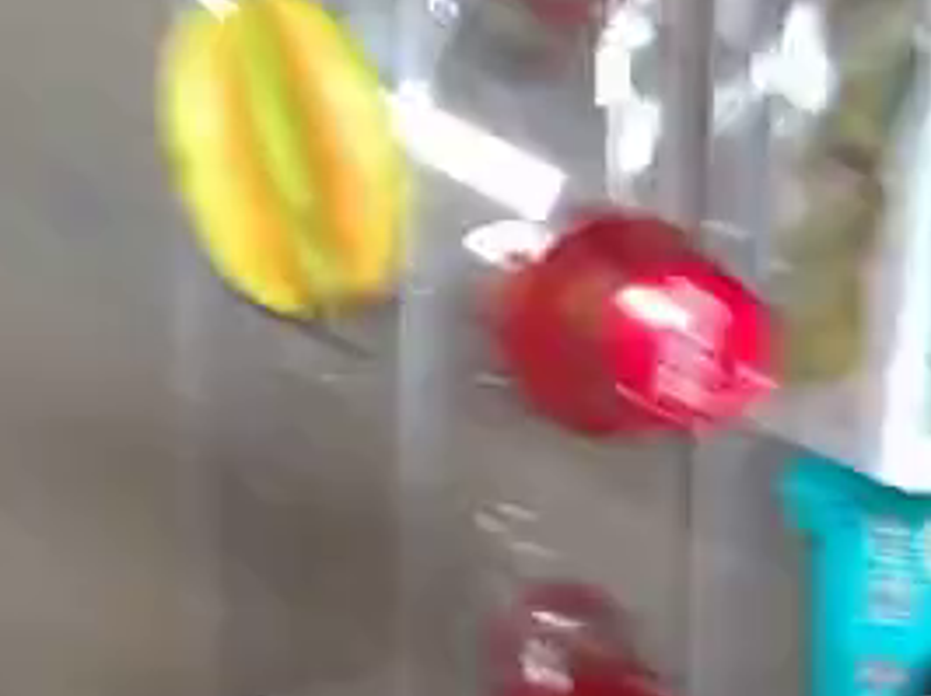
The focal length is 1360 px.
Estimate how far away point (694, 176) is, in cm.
47.6
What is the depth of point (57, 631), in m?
0.478
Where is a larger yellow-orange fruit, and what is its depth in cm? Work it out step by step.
Position in the image: (281, 138)
Edge pixels: (176, 178), (391, 102)
Span in pixels = √((391 − 176)² + (178 − 102)²) = 228 px
True span ≈ 7.0 cm
Distance = focal length × true span / span in pixels = 1360 × 7.0 / 228 = 41.8 cm
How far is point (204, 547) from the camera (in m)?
0.478
